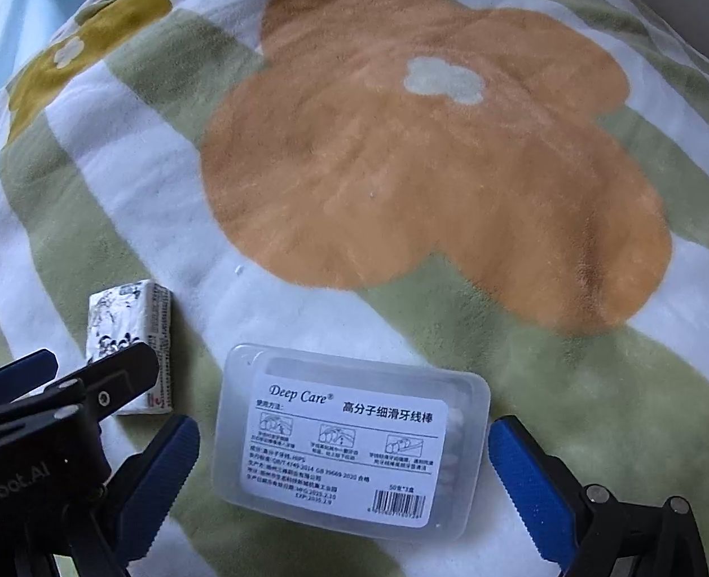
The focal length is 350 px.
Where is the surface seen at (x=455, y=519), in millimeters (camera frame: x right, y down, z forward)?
(36, 78, 95)

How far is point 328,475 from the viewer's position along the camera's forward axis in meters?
0.09

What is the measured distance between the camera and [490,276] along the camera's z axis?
12.6 cm

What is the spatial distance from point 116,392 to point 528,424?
0.502 ft

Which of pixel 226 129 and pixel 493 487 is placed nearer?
pixel 493 487

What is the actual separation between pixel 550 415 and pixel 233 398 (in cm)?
11.6

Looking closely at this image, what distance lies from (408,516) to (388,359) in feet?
0.19

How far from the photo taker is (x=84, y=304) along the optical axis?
16.0 cm

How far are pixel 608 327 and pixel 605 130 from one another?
0.12 m

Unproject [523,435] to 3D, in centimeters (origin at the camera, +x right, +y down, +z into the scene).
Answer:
(5.2, 4.3, 8.8)

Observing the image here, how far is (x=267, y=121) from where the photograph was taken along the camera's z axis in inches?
6.79

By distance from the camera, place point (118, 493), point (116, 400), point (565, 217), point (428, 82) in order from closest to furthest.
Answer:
point (118, 493), point (116, 400), point (565, 217), point (428, 82)

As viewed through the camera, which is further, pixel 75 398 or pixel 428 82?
pixel 428 82

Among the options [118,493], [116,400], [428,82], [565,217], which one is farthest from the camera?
[428,82]

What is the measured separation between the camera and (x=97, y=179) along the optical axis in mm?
174

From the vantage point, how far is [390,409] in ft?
0.32

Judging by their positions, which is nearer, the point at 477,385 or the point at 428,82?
the point at 477,385

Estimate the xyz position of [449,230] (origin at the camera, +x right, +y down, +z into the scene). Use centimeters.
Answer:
(3.9, -2.4, 13.5)

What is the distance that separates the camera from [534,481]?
0.07 m

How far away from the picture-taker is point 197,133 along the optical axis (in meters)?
0.18

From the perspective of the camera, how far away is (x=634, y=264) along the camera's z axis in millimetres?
116

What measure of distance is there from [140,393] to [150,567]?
0.11 meters

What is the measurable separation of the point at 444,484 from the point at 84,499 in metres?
0.10
